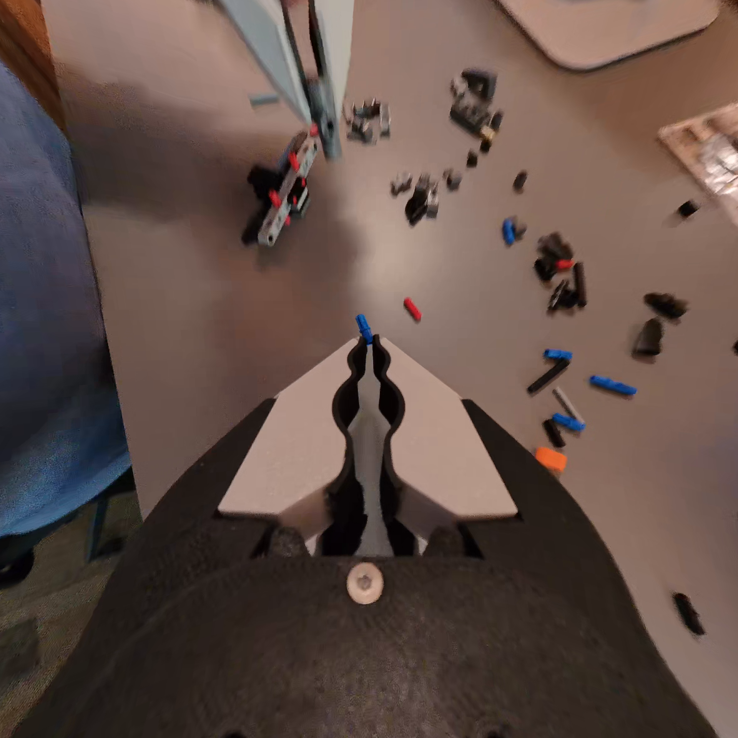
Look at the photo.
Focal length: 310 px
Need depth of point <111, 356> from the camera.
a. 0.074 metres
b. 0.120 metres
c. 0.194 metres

c. 0.194 metres

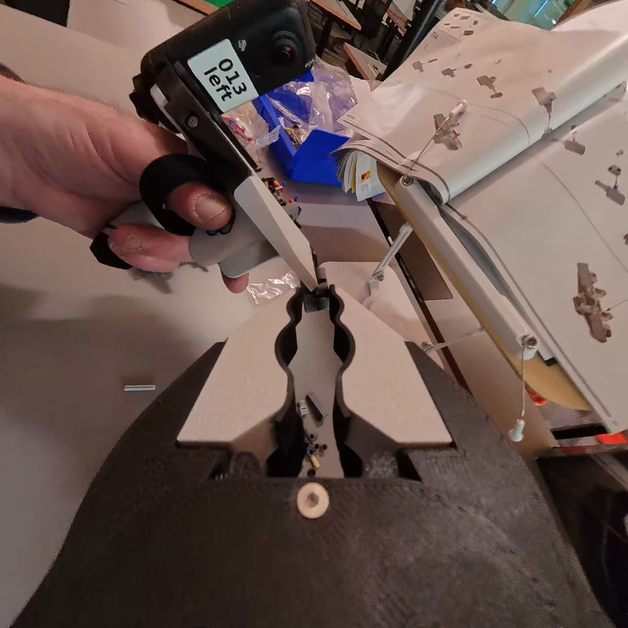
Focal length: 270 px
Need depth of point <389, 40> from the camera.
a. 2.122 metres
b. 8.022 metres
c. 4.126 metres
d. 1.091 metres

c. 4.126 metres

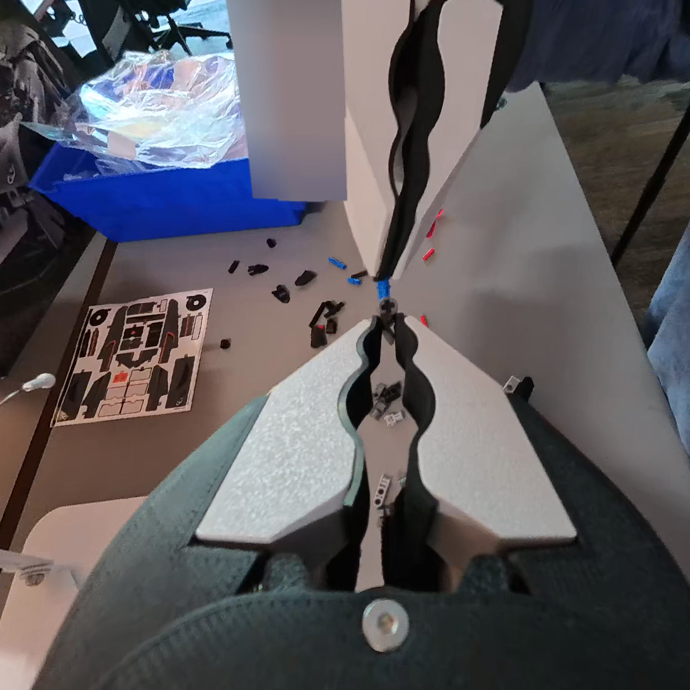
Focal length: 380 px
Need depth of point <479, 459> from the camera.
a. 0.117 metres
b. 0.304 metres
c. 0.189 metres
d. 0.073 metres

d. 0.073 metres

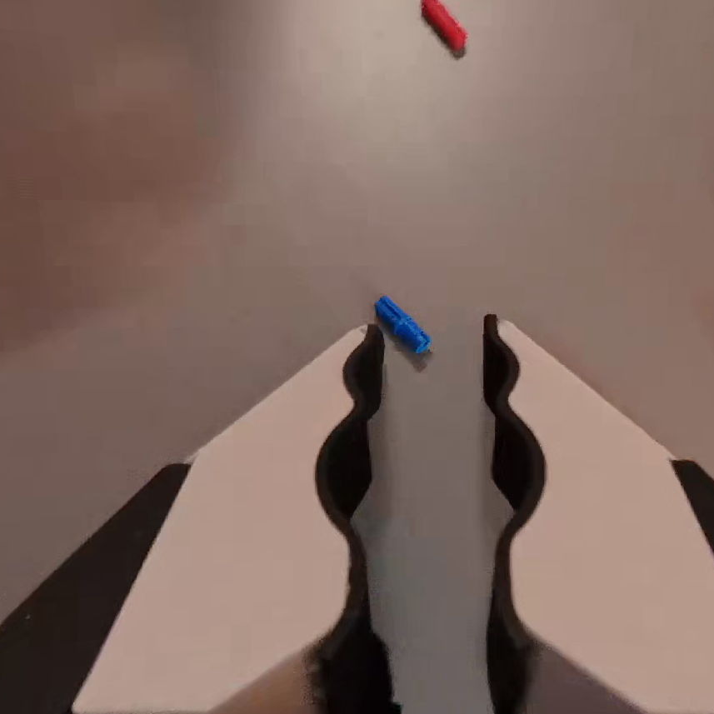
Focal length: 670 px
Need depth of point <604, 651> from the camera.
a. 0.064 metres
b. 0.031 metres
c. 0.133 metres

a. 0.064 metres

